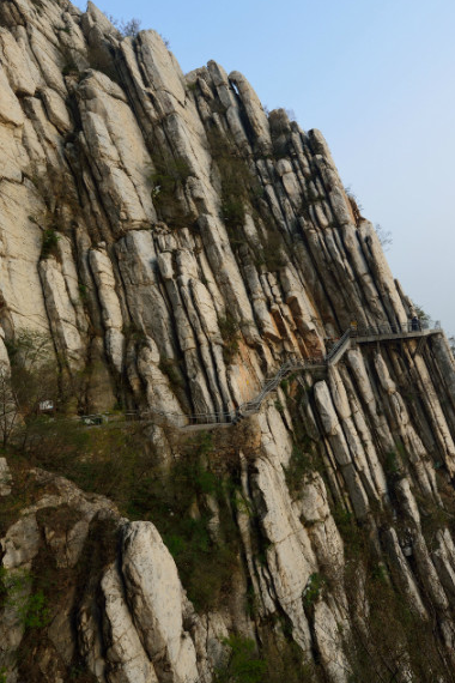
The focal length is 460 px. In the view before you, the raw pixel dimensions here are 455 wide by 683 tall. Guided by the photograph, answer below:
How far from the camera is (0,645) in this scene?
13.6m

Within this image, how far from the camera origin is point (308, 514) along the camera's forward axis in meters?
24.1

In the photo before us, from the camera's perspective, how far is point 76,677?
1375cm

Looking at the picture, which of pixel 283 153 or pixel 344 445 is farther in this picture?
pixel 283 153

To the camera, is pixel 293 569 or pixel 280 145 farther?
pixel 280 145

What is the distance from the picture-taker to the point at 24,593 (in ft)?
46.8

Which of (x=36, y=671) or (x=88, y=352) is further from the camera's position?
(x=88, y=352)

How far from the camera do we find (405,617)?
74.3 ft

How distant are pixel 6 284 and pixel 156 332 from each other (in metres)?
8.52

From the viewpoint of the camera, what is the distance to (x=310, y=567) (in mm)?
22317

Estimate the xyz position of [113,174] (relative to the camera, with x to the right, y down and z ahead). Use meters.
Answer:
(-7.89, -11.68, 30.59)

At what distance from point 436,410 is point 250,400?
44.7 feet

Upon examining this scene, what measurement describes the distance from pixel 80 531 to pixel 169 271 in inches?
653

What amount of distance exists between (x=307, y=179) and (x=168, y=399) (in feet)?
79.9

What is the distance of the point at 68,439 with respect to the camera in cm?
1903

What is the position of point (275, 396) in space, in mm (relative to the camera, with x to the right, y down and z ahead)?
(2921, 3040, 27482)

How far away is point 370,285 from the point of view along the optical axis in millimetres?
34227

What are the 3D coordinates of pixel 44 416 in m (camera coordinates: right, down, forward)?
(-7.57, 2.96, 19.85)

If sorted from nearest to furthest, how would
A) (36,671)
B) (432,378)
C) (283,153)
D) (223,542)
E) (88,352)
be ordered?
(36,671), (223,542), (88,352), (432,378), (283,153)

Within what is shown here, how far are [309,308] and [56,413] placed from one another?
19.2 meters

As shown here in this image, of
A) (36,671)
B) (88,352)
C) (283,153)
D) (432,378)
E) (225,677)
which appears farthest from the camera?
(283,153)

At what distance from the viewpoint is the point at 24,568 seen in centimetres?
1452

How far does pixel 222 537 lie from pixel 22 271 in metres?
17.6
